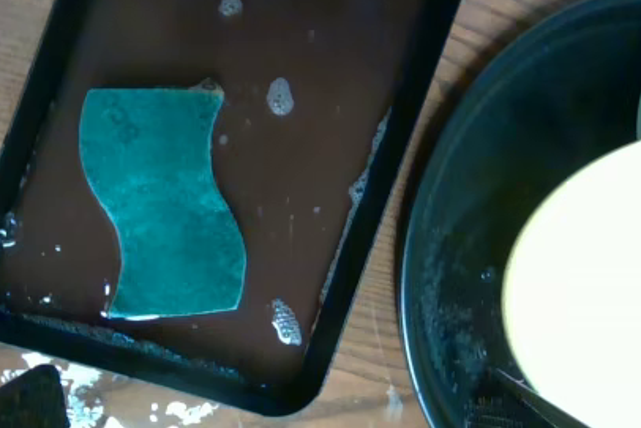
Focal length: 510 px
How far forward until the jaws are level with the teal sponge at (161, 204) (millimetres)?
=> 181 mm
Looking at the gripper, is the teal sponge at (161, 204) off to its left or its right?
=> Left
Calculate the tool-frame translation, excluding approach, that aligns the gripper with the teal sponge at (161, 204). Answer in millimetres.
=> Left: 58 mm, down: 45 mm
